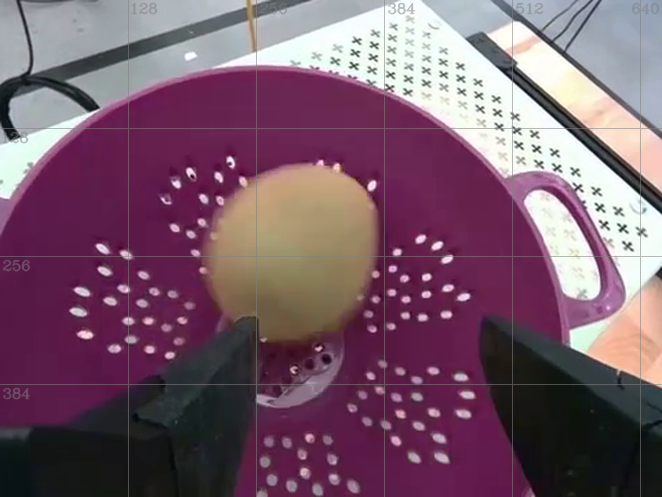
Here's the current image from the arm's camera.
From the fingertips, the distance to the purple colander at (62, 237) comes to 0.087 metres.
